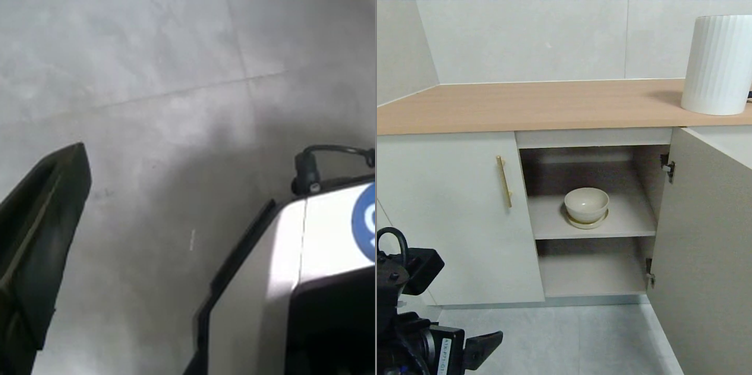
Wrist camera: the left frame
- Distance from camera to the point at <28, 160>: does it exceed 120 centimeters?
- no
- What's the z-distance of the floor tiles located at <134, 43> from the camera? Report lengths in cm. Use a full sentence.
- Relative to the camera, the floor tiles located at <134, 43> sits at a depth of 76.1 centimeters.
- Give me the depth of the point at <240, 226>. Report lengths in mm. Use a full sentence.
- From where the picture was taken, the point at <240, 226> is about 755 millimeters away.
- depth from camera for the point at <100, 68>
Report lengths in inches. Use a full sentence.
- The estimated depth of the point at <100, 68> from the camera is 29.9 inches.
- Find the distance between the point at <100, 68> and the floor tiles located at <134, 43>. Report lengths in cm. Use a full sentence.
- Between the point at <100, 68> and the floor tiles located at <134, 43>, the distance is 6.6 centimeters.
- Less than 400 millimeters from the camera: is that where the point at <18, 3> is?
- no
